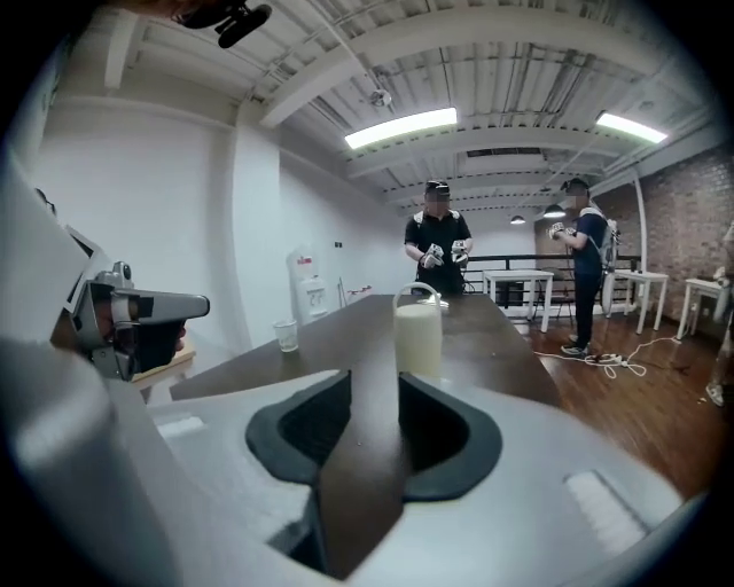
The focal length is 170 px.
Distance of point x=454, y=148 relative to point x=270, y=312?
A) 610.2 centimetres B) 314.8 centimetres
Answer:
B
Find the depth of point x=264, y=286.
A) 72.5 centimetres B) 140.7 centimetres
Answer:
B
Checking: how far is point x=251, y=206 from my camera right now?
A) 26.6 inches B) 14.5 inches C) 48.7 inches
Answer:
C
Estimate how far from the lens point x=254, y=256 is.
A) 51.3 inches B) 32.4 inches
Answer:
A
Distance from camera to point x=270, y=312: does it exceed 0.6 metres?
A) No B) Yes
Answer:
B
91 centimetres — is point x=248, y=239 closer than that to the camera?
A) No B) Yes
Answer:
A
